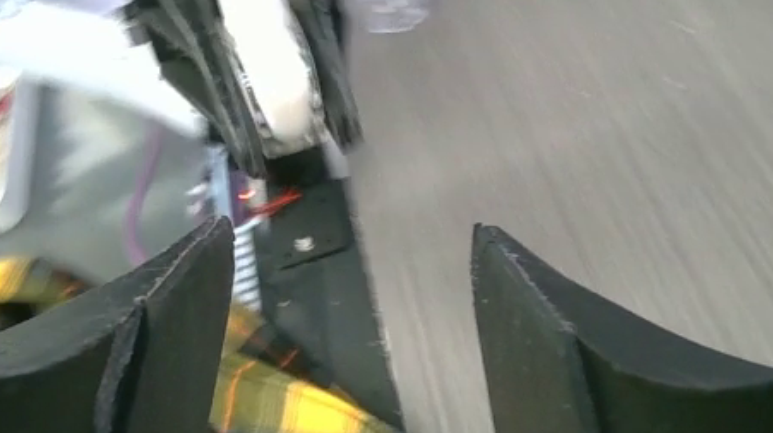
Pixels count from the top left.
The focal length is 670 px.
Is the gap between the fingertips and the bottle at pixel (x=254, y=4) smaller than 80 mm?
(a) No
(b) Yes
b
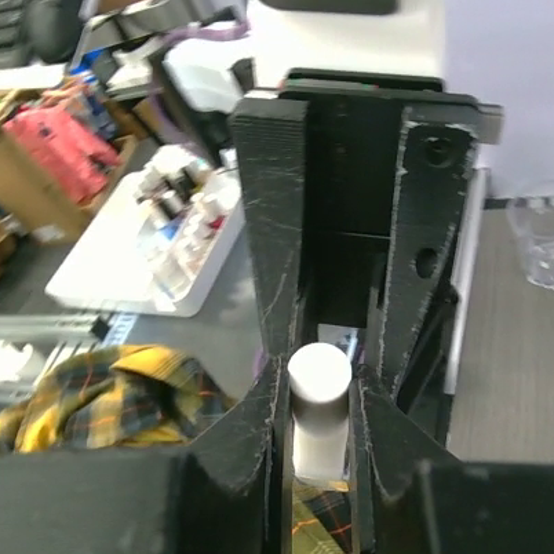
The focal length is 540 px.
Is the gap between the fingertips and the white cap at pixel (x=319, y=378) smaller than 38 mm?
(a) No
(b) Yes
b
